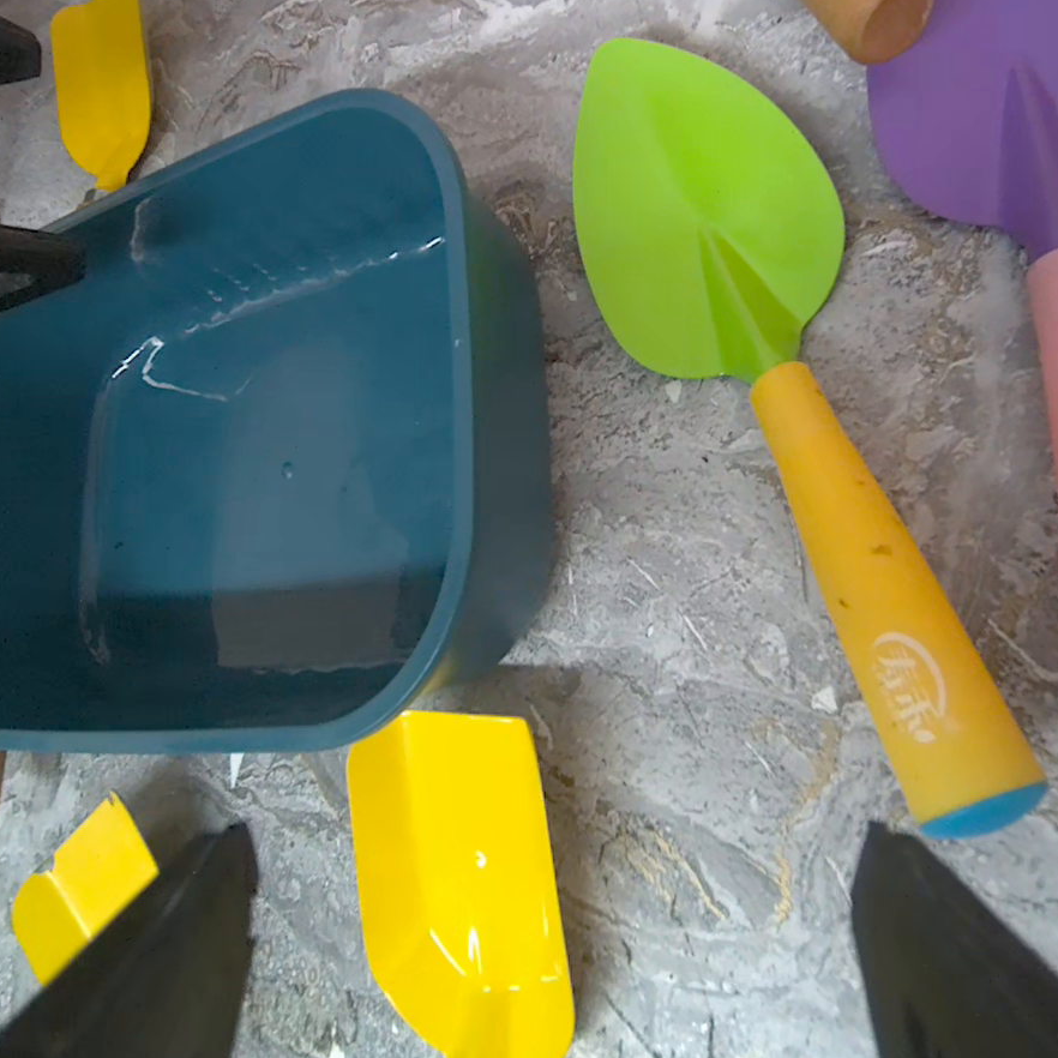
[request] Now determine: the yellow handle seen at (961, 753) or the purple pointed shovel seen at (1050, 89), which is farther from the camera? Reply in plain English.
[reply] The purple pointed shovel is further.
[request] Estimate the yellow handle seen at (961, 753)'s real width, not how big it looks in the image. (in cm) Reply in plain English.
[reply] Approximately 2.3 cm.
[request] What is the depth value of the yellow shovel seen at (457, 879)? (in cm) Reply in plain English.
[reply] Approximately 23.3 cm.
